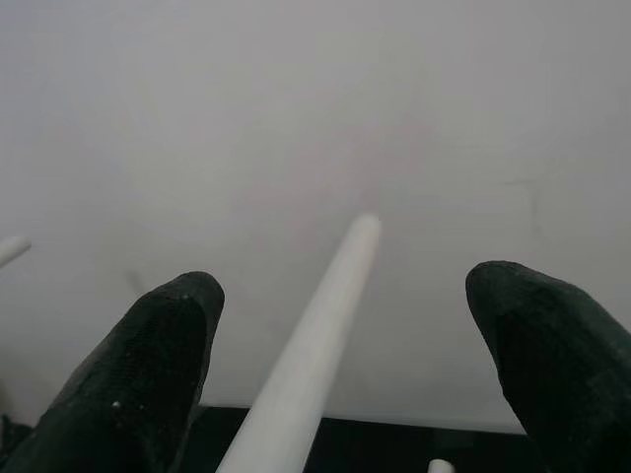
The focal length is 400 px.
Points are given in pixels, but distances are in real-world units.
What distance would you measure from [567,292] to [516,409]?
0.085 feet

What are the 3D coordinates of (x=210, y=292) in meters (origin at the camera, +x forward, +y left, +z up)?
(0.093, 0.025, -0.013)

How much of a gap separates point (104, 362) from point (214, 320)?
3.0 cm

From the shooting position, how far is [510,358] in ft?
0.26

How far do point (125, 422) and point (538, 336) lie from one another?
0.226 ft

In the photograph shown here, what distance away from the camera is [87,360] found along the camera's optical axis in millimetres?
66

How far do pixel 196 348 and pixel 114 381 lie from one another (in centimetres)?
1.8

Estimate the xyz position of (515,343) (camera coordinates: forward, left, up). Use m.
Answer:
(0.076, -0.037, -0.021)

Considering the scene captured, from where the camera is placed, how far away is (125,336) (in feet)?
0.23

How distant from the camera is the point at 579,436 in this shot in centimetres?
6.1

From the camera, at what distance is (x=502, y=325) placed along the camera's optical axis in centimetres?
8.0

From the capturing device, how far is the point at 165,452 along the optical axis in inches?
2.52

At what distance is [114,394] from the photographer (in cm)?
6.0

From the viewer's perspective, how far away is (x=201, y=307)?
0.277ft

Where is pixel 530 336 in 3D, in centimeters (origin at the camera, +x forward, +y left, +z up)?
(7.2, -3.8, -1.8)

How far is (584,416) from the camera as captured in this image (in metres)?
0.06
